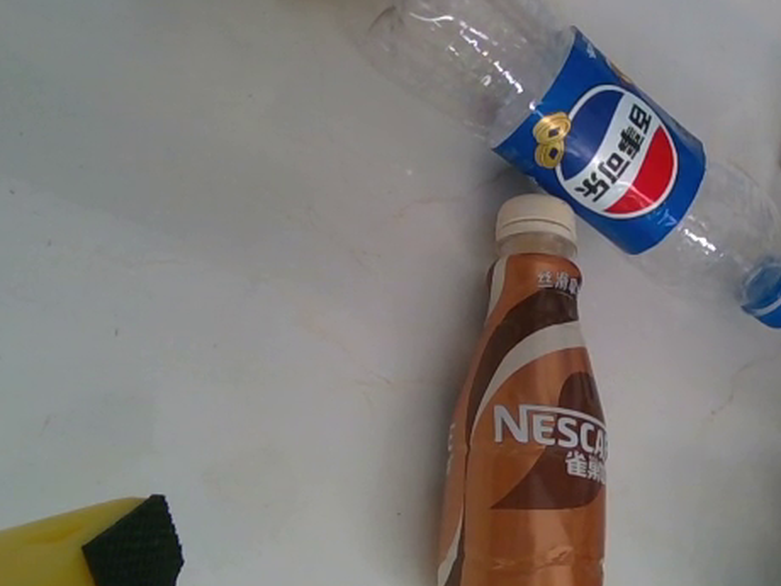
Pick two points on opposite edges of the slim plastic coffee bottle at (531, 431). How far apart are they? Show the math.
True size ≈ 5.3 cm
Opposite edges: (450, 431), (606, 432)
Size in the image = √((606 − 450)² + (432 − 431)²) = 156 px
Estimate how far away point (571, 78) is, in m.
0.246
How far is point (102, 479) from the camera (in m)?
0.199
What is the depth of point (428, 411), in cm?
25.3
